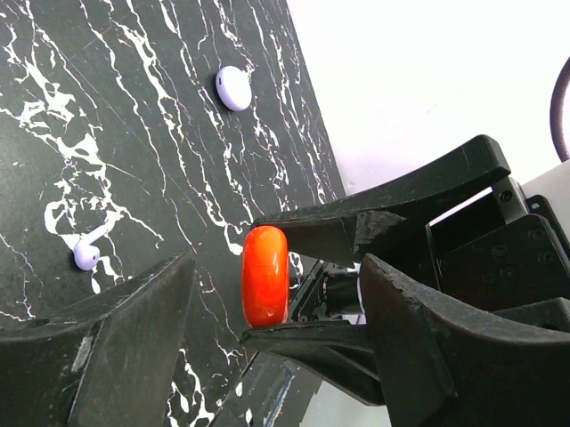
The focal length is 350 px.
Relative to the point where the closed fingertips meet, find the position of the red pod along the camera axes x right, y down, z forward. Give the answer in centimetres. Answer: (-0.4, -0.3, -0.1)
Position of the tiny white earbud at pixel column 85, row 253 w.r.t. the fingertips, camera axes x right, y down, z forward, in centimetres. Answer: (-11.9, 0.5, 6.7)
